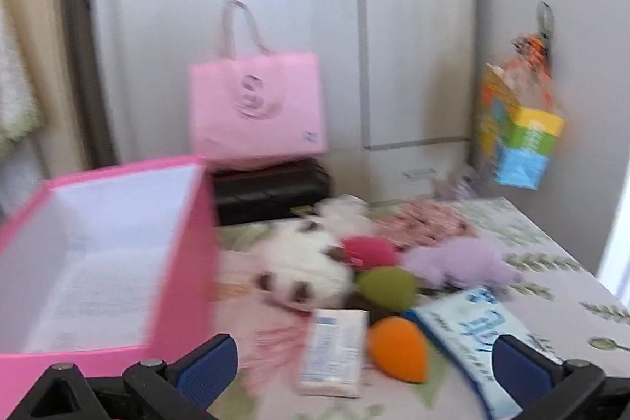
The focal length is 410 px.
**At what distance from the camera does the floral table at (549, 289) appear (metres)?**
approximately 0.383 metres

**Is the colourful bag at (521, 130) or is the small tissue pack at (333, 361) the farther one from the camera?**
the colourful bag

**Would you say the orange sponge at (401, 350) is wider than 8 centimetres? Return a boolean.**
false

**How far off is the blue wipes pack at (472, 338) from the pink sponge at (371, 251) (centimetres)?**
approximately 12.7 centimetres

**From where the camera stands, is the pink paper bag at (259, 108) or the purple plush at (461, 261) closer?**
the purple plush

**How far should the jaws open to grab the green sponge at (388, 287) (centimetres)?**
approximately 3.7 centimetres

